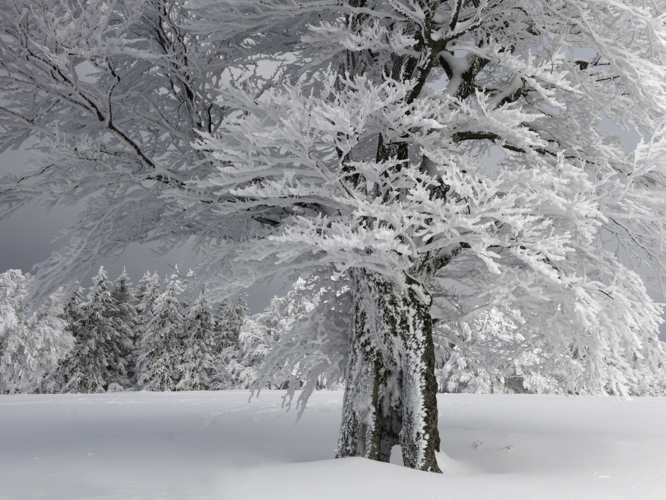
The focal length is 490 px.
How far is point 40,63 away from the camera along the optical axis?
4420mm

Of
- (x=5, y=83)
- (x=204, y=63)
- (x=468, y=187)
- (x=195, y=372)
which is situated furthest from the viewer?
(x=195, y=372)

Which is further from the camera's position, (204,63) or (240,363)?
(240,363)

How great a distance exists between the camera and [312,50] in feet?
21.7

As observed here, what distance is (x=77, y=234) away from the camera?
5935 mm

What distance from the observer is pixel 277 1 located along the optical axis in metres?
5.55

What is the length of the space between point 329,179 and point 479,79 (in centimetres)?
369

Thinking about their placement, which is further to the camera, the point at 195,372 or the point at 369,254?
the point at 195,372

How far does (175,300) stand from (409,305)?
77.3 ft

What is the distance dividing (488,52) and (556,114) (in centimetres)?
168

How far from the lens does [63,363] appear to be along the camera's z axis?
2850cm

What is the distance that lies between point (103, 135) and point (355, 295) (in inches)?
167

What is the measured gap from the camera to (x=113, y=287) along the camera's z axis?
99.8 feet

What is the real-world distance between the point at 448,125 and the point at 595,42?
1.63m

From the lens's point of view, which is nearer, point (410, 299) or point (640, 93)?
point (640, 93)

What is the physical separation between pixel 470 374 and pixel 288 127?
25.1m

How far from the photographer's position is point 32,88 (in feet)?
16.4

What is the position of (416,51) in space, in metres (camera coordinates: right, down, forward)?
(0.99, -2.34, 5.77)

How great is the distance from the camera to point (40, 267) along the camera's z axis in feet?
19.3

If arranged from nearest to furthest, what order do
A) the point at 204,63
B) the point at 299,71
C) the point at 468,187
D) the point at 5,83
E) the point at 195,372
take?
the point at 468,187 < the point at 5,83 < the point at 204,63 < the point at 299,71 < the point at 195,372

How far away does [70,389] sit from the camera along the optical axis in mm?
27284

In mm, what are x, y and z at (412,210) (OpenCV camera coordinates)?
(745, -370, 4574)

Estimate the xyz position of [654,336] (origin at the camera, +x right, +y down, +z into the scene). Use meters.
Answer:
(3.57, 0.96, 5.51)
